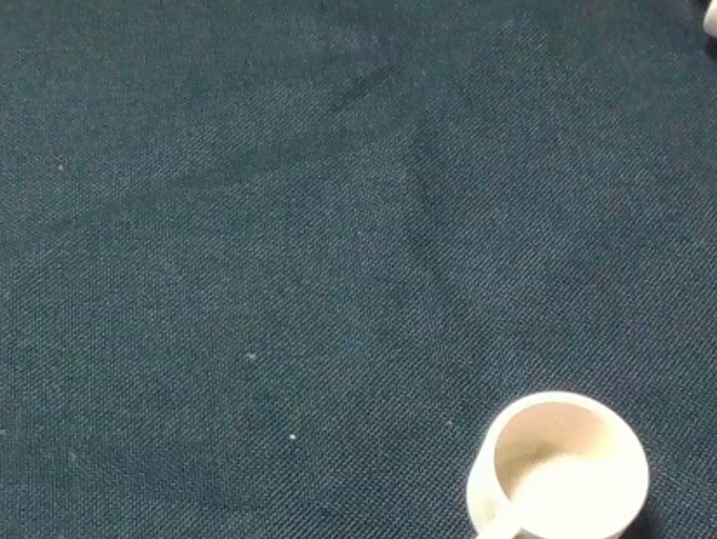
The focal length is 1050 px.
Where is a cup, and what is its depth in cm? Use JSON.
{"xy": [556, 489], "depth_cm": 37.5}
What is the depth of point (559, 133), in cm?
47.0
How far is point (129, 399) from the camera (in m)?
0.39
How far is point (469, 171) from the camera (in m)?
0.46
